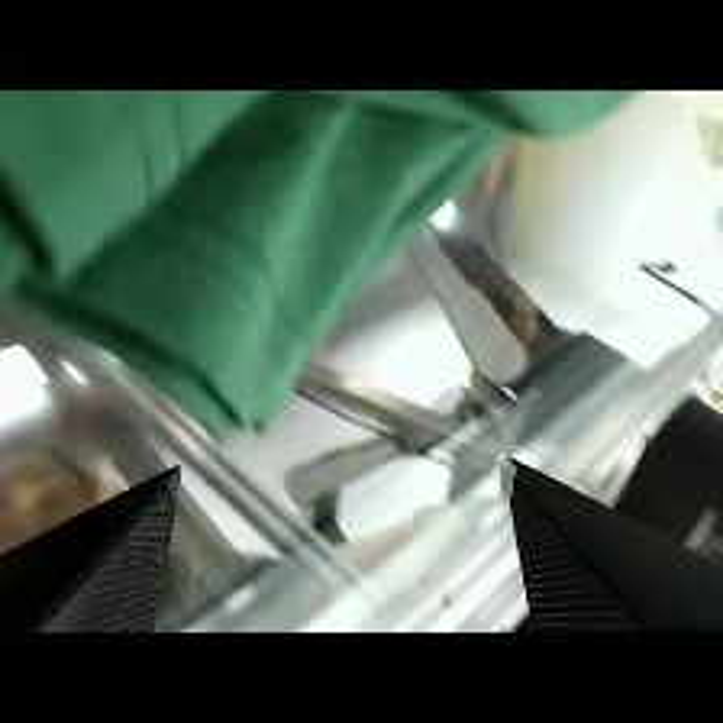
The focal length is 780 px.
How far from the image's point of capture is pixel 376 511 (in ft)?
1.252

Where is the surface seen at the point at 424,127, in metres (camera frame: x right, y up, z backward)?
(0.032, 0.090, -0.281)

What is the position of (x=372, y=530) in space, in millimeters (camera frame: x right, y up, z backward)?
(18, -77, -381)

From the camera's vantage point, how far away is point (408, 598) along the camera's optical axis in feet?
1.437

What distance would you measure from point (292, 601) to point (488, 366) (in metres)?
0.158

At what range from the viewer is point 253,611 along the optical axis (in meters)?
0.350

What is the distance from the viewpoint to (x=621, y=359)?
52.4 centimetres

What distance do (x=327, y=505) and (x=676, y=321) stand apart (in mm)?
354

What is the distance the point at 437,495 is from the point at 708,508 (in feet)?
1.119

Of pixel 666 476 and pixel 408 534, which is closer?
pixel 408 534

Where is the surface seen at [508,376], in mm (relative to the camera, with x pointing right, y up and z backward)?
(96, -1, -433)

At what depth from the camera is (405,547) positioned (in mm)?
406

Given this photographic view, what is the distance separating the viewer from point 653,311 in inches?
21.82

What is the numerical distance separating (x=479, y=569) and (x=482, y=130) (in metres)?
0.300

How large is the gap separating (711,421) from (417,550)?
1.200ft

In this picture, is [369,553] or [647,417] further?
[647,417]

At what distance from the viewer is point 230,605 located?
0.342m

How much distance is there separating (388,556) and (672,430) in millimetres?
364

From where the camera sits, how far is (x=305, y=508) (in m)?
0.352

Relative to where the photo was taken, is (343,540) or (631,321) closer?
(343,540)

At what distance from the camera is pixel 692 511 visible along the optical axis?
0.646 metres
